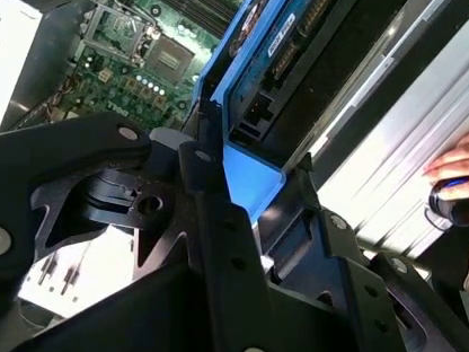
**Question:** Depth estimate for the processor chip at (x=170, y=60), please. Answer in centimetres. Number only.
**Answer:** 48.7

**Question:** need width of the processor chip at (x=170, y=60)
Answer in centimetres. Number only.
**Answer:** 4.2

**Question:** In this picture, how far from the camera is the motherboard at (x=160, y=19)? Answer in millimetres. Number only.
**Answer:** 466

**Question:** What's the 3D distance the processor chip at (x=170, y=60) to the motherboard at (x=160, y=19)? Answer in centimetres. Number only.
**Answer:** 4.3

